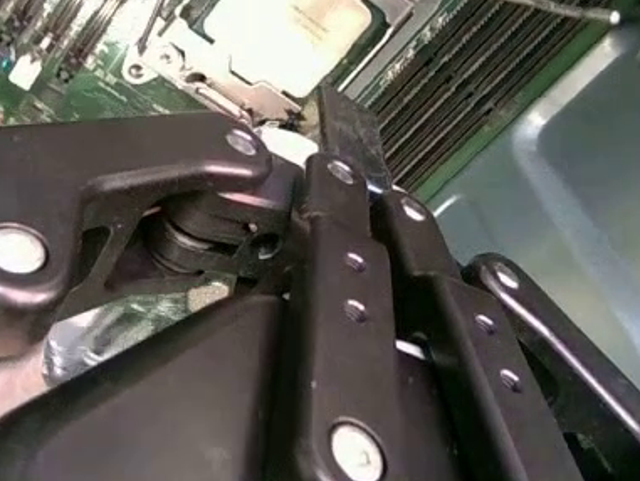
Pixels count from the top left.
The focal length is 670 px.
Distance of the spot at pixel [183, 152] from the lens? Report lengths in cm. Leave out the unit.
10.1
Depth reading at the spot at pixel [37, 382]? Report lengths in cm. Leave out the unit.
7.2
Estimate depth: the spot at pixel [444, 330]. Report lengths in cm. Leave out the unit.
9.4
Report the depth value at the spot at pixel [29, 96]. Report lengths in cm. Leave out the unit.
22.2
